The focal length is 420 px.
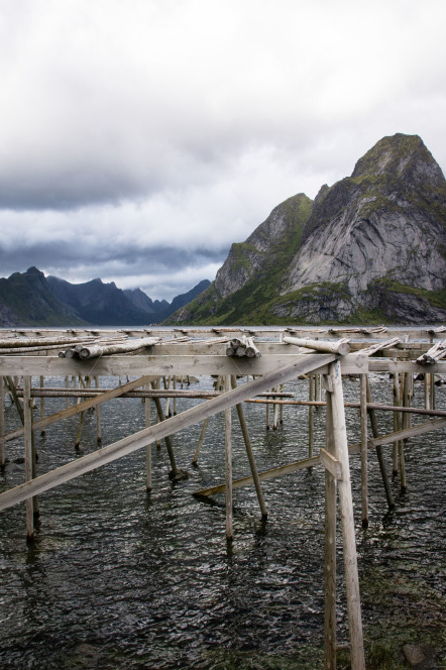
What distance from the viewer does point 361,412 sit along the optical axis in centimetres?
1313

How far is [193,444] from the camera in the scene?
73.5ft

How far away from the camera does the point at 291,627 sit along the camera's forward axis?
856cm

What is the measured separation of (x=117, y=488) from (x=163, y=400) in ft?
63.4

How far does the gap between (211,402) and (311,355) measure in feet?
6.21

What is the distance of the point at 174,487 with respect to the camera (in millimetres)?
16029

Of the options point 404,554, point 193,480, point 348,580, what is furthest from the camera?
point 193,480

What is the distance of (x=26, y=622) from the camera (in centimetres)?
876

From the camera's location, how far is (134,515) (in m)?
13.6

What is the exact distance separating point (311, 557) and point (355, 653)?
487 centimetres

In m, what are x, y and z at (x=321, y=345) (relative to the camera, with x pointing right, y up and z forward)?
(1.77, -0.20, 7.60)

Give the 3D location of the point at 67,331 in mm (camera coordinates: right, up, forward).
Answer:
(-9382, 182, 25411)

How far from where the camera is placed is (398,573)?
10247mm

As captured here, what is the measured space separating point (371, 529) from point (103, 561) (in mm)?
7631

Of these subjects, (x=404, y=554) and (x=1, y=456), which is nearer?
(x=404, y=554)

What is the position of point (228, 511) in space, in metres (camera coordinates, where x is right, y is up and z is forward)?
(0.15, -4.93, 11.78)

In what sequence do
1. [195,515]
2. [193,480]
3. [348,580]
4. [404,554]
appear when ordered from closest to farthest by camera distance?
[348,580] < [404,554] < [195,515] < [193,480]

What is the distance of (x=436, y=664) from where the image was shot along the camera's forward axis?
746 cm

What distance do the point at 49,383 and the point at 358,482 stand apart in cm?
3967

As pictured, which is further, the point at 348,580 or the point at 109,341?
the point at 109,341

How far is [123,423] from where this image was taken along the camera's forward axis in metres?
27.0

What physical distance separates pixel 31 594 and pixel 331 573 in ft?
22.8
